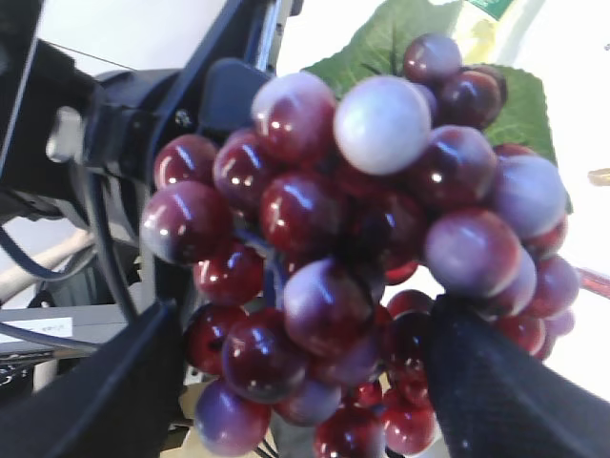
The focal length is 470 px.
Query: is point x=382, y=199 further away than 6.5 inches from cam
Answer in JSON.
Result: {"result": false}
Query: Depth-wise, point x=541, y=27 or point x=275, y=228: which comes first? Answer in JSON.
Result: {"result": "point x=275, y=228"}
Query: please estimate depth for point x=52, y=385
Report lengths in inches. No need to be exact. Answer in JSON.
Result: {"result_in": 3}
Query: distance from camera to point x=585, y=282? Report lengths in inches. No need to be exact. Answer in JSON.
Result: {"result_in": 14}
Query: I'd like the distance from the camera to point x=591, y=290. Report lengths in inches. No need to be exact. Answer in JSON.
Result: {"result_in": 14}
